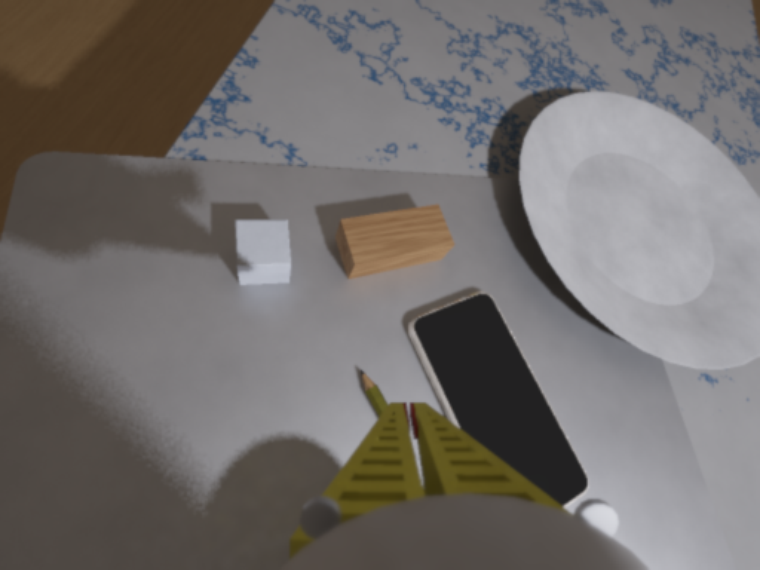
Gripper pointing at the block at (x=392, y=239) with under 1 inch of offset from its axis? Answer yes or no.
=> No
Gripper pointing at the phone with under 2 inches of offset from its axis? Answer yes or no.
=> No
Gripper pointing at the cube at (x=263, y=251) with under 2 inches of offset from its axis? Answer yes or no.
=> No
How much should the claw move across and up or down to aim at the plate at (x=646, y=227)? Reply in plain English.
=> Jog 9.1 inches to the right and 2.7 inches up.
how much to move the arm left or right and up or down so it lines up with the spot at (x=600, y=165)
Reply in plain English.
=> Adjust 7.8 inches to the right and 5.0 inches up.
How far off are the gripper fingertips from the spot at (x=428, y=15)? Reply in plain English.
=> About 16.5 inches.
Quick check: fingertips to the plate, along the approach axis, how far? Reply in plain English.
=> 9.3 inches ahead.
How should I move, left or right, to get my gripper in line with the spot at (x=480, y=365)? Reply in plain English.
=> Right, judging by the image.
